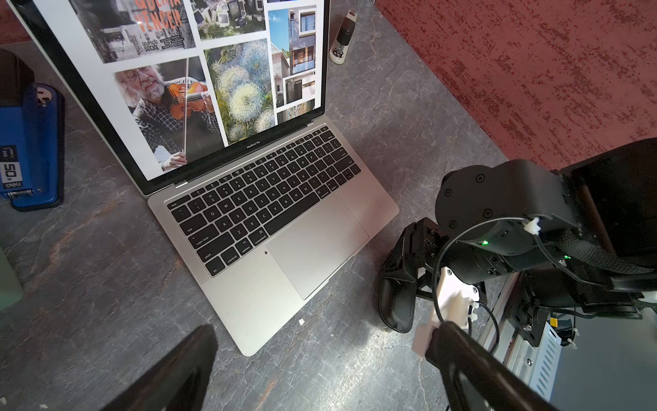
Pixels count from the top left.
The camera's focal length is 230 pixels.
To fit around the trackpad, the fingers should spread 8.5 cm.
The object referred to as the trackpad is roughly 13.2 cm long.
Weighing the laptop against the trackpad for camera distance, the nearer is the laptop.
